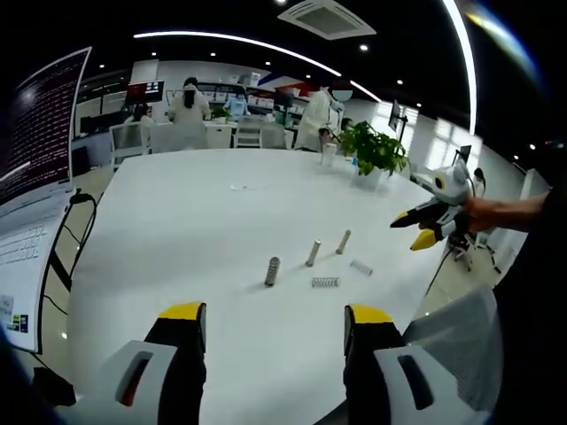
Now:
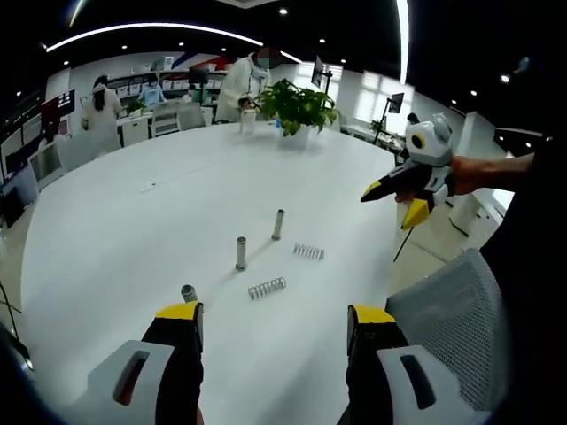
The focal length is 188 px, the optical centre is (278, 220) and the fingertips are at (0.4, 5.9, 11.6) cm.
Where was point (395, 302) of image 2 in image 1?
[415, 325]
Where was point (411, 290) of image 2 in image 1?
[429, 316]
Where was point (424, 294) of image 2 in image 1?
[438, 320]
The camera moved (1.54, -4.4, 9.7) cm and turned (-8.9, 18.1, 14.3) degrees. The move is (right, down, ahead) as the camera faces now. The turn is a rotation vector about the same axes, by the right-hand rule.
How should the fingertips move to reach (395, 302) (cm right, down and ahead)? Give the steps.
Same point in image 1: (415, 325)
Lens distortion: noticeable, but triangulation still works here
With the camera's turn undone = (415, 325) rotated by (8.9, -18.1, -14.3) degrees = (348, 254)
Shift in y = 254 - 302 = -48 px
Pixels from centre = 254 - 220 = 34 px
Depth = (focal length · move down - pixels from centre · move ahead) / shift = (188 · (-4.4) - 34 · 9.7) / (-48) = (-827.2 - 329.8) / (-48) = -1157 / (-48) = 24.1 cm
Right of the camera ≈ 19.0 cm
Down from the camera ≈ 13.2 cm
From the fingertips = (right, down, depth) - fingertips = (19.0, 13.2, 24.1) - (0.4, 5.9, 11.6) = (18.6, 7.3, 12.5) cm
Between the fingers? no
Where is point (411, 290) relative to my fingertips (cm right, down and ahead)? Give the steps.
Same point in image 1: (429, 316)
Lens distortion: too large to triangulate
Depth ≈ 22.2 cm
Right of the camera ≈ 20.6 cm
Down from the camera ≈ 10.9 cm
From the fingertips = (right, down, depth) - fingertips = (20.6, 10.9, 22.2) - (0.4, 5.9, 11.6) = (20.2, 5.0, 10.6) cm
Between the fingers? no
